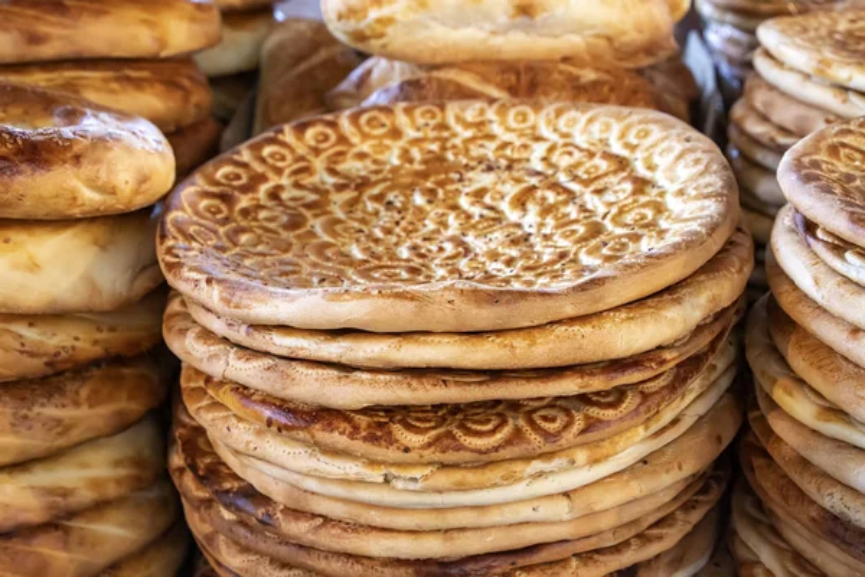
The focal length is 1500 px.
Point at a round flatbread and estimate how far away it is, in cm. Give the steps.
Position in the image: (444, 227)
Endpoints: (159, 240), (734, 196)
Size in the image = √((734 - 159)² + (240 - 196)²) = 577 px
True size ≈ 33.0 cm
Distance = focal length · true size / size in the image = 1500 · 33.0 / 577 = 85.8 cm
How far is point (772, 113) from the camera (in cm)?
95.8
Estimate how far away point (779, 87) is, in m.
0.957
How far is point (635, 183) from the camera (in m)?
0.876
